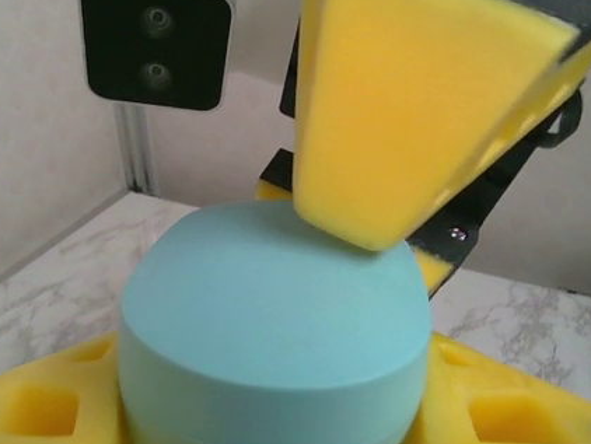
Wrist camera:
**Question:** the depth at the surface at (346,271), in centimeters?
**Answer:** 7 cm

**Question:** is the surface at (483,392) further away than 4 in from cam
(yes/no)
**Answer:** no

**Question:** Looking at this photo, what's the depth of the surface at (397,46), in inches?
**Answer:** 3 in

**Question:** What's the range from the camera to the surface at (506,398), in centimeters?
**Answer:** 7 cm

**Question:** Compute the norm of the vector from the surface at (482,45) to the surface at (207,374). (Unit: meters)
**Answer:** 0.05 m

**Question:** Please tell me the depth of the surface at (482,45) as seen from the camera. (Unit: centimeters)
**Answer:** 7 cm

